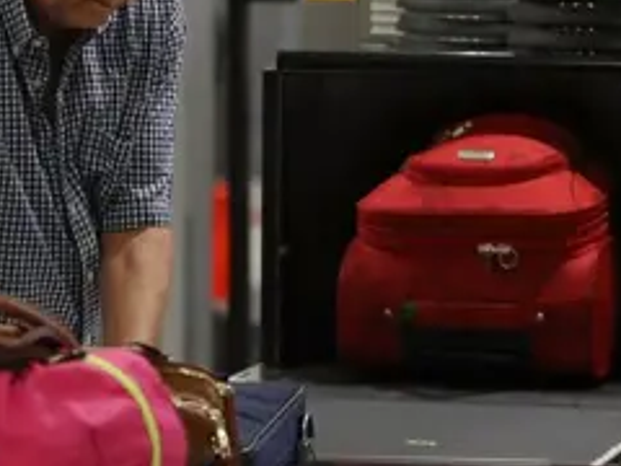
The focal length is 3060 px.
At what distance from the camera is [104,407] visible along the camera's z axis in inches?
103

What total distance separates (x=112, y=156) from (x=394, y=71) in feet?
1.98

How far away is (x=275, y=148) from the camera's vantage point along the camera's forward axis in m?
4.28

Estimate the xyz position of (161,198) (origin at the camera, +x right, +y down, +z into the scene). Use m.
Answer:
(-0.19, -0.04, 3.84)

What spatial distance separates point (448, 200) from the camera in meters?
4.03

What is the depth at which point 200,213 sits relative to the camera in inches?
310

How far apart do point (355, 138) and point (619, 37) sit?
1.35ft

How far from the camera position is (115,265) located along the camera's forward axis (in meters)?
3.81

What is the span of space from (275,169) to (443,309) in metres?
0.37

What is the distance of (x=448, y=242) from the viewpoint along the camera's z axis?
4051mm

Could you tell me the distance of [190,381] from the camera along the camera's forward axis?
297cm

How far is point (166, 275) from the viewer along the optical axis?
3.85 meters

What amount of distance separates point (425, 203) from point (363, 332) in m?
0.21

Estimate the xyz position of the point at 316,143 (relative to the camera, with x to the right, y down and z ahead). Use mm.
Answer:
(9, -125, 4292)

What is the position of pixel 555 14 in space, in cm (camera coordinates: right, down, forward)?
(35, -31, 438)

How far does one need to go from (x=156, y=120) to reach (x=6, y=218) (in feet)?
0.82

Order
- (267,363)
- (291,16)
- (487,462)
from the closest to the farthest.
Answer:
(487,462)
(267,363)
(291,16)

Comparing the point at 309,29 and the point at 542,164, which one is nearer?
the point at 542,164

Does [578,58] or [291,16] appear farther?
[291,16]

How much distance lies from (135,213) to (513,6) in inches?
33.5

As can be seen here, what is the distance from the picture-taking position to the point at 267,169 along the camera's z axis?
428 cm

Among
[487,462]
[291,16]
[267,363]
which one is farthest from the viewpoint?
[291,16]

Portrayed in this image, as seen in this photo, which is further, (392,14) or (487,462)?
(392,14)
